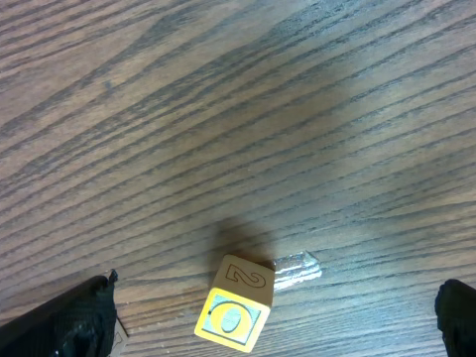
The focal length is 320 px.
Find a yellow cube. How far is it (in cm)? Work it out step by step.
Location: (237, 307)
Endpoints: (209, 293), (267, 315)
Apparent size = √((267 − 209)² + (315 − 293)²) = 62 px
Actual size ≈ 2.9 cm
Depth = focal length × actual size / apparent size = 320 × 2.9 / 62 = 15.0 cm
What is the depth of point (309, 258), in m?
0.174
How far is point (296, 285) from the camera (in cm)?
18.0
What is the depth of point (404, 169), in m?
0.156
